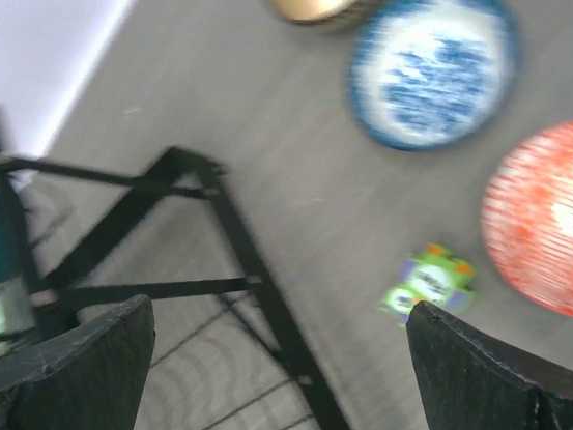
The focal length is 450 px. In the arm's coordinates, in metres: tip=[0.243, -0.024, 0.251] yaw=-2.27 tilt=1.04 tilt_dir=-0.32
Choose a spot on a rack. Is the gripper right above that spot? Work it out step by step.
Rack: at (280, 404)
Going straight down, the gripper lands at: (449, 290)
Offset right in the picture ≈ -0.147 m
Offset up in the picture ≈ -0.104 m
Picture right, in the arm's axes = (cos(yaw), sin(yaw)) = (cos(-2.27), sin(-2.27)) = (-0.644, -0.765)
Picture up, in the arm's axes = (-sin(yaw), cos(yaw)) = (0.765, -0.644)
Move = offset right * picture right + offset up * picture up = -0.147 * (-0.644, -0.765) + (-0.104) * (0.765, -0.644) = (0.015, 0.179) m
Goal = tip + move = (0.243, -0.024) + (0.015, 0.179) = (0.258, 0.155) m
Distance to move = sqrt(0.015^2 + 0.179^2) = 0.180 m
Lined up (within 0.02 m)? 0.180 >= 0.02, so no
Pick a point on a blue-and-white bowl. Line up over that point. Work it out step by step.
Blue-and-white bowl: at (433, 70)
Going straight down, the gripper lands at: (449, 290)
Offset right in the picture ≈ -0.002 m
Offset up in the picture ≈ 0.171 m
Picture right, in the arm's axes = (cos(yaw), sin(yaw)) = (cos(-2.27), sin(-2.27)) = (-0.644, -0.765)
Picture up, in the arm's axes = (-sin(yaw), cos(yaw)) = (0.765, -0.644)
Move = offset right * picture right + offset up * picture up = -0.002 * (-0.644, -0.765) + 0.171 * (0.765, -0.644) = (0.132, -0.109) m
Goal = tip + move = (0.243, -0.024) + (0.132, -0.109) = (0.375, -0.133) m
Distance to move = sqrt(0.132^2 + (-0.109)^2) = 0.171 m
Lined up before the move (within 0.02 m)? 0.171 >= 0.02, so no
